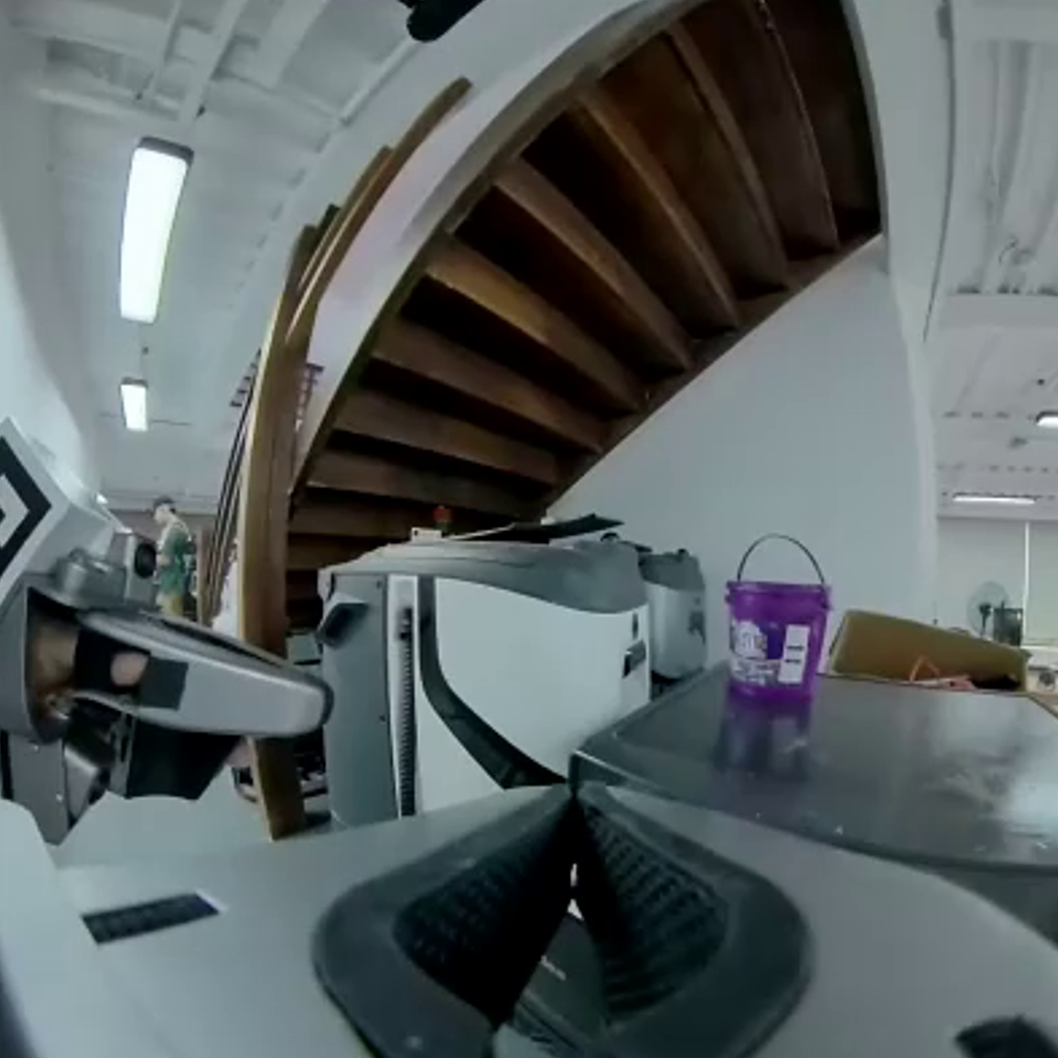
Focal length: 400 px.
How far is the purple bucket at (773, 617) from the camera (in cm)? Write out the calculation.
Actual span ≈ 13.9 cm
Edges: (730, 617), (825, 617)
Span in pixels = 825 - 730 = 95 px
Distance from the camera = focal length · actual span / span in pixels = 400 · 13.9 / 95 = 58.5 cm
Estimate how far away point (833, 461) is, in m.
1.428
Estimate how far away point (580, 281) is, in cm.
109.7
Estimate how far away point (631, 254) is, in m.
1.132
